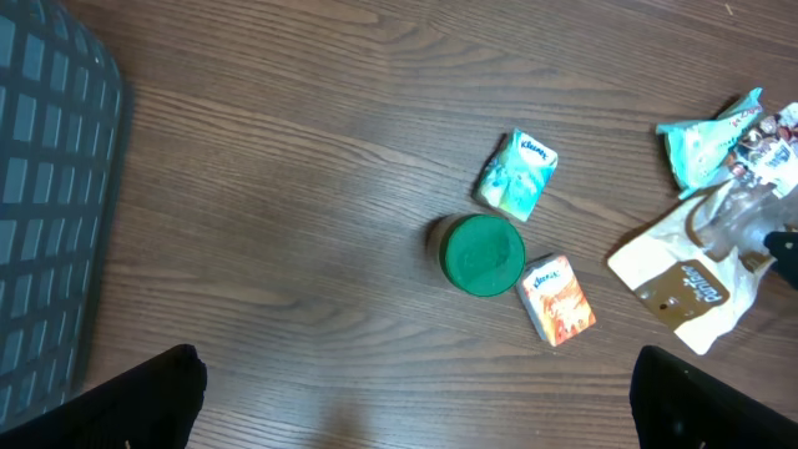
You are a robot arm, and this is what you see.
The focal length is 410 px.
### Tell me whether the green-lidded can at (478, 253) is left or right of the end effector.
Right, that's it.

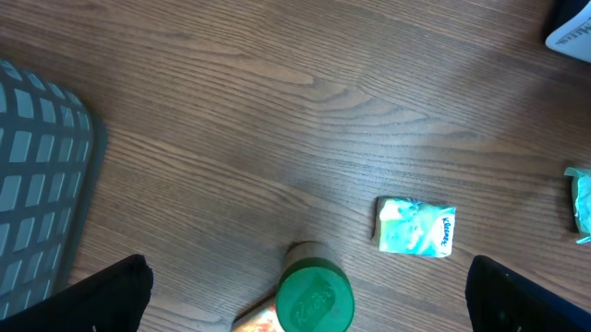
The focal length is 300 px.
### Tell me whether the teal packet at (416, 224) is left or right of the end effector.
Right, that's it.

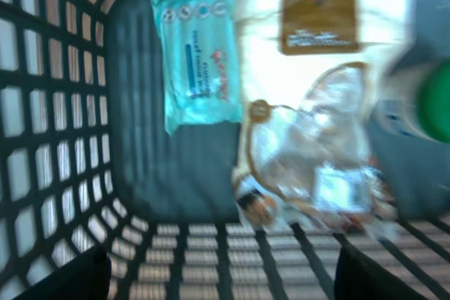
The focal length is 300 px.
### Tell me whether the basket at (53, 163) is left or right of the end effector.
Left, that's it.

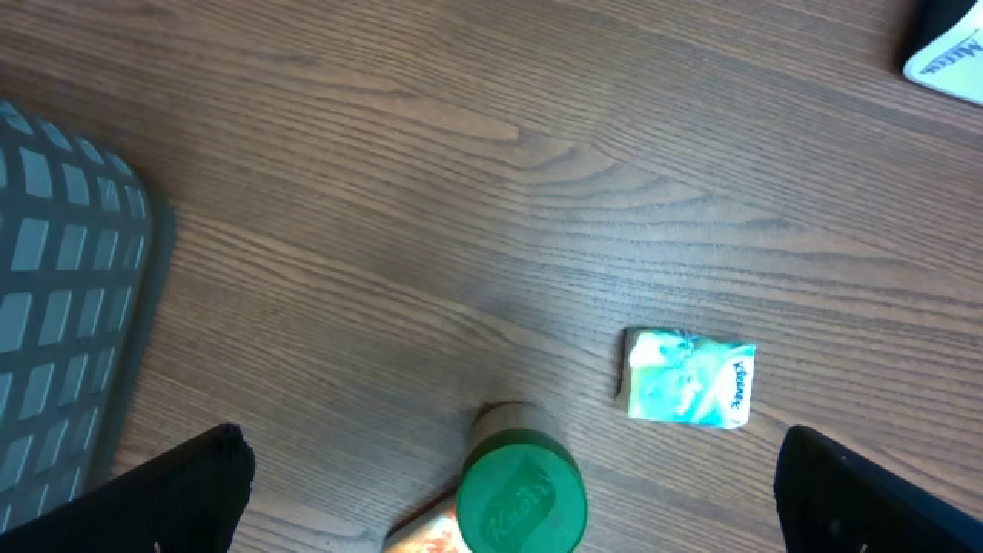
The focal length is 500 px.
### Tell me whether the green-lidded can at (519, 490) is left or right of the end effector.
Right, that's it.

